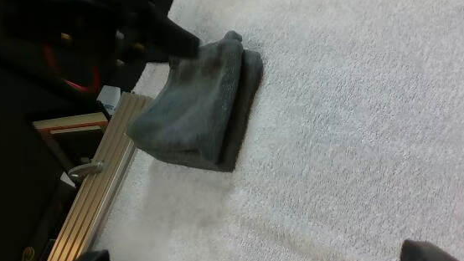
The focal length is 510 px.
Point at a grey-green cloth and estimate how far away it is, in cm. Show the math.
Pixel: (193, 126)
Opposite edges: (176, 163), (212, 43)
Size in pixels = √((212 - 176)² + (163 - 43)²) = 125 px
Actual size ≈ 15.1 cm
Distance = focal length · actual size / size in pixels = 510 · 15.1 / 125 = 61.6 cm
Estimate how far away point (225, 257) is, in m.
0.55
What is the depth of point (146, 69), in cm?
79.5
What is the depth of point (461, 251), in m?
0.39
